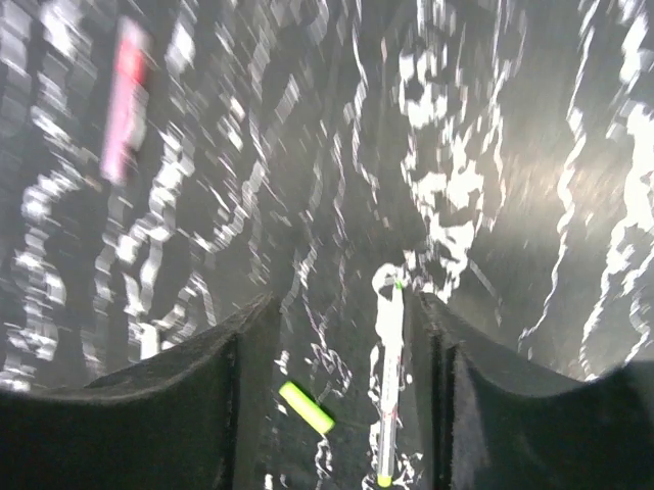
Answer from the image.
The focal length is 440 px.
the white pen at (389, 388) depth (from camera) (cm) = 28.7
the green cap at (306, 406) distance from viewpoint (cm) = 30.4
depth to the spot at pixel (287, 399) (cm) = 30.9
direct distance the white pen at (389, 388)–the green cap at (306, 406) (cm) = 6.0
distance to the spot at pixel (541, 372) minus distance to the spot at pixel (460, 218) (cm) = -18.7
